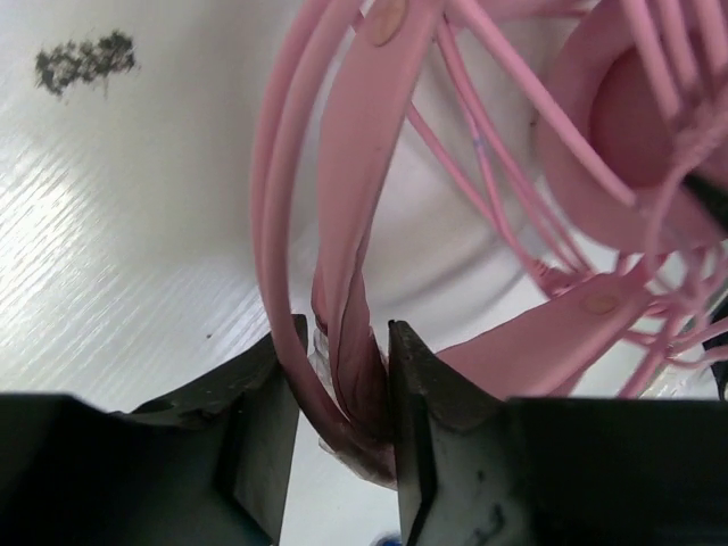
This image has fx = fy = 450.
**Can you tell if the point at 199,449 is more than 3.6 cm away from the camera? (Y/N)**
Y

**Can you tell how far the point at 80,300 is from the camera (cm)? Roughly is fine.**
16 cm or so.

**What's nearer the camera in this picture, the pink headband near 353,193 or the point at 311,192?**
The pink headband near 353,193 is closer to the camera.

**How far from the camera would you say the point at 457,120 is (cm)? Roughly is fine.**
20 cm from the camera.

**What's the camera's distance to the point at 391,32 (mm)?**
Approximately 86 mm.

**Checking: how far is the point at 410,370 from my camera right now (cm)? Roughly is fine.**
Maybe 9 cm.

